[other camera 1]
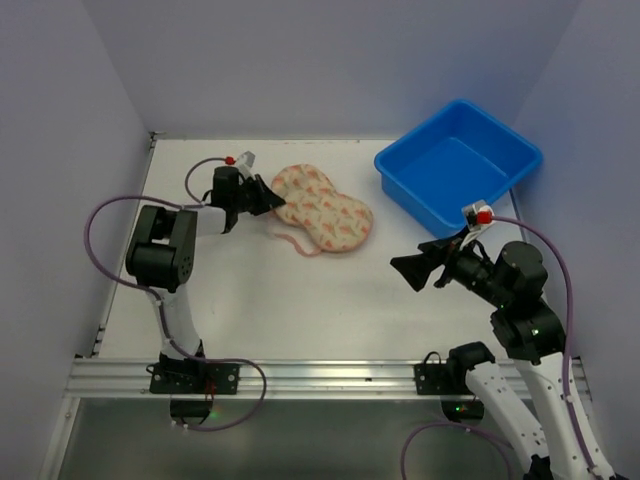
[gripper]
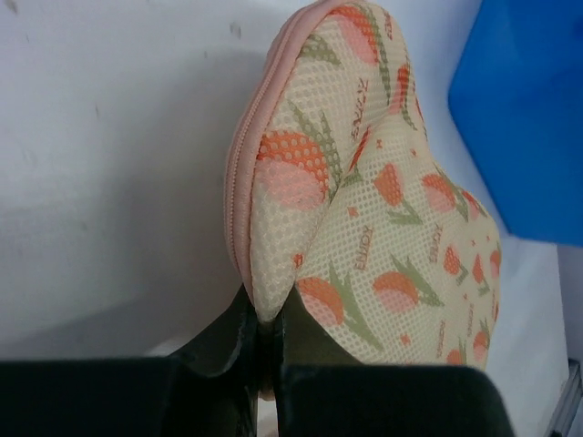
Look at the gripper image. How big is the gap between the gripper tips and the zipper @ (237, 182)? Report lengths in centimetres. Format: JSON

{"value_cm": 5.6}

